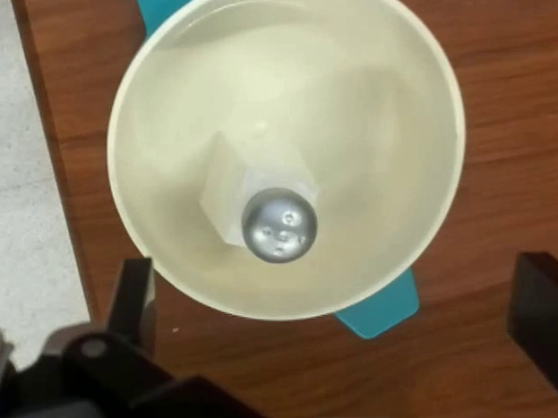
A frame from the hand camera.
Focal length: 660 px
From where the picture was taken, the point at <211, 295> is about 244 mm away.
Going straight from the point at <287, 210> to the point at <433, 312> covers 152 mm.
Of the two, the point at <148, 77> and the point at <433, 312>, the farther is the point at <433, 312>.
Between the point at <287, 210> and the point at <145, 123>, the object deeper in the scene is the point at <145, 123>.
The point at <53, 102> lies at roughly 271 mm from the camera.
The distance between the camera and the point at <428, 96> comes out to 245 mm.
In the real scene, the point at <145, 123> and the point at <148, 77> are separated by 23 mm, point to point.
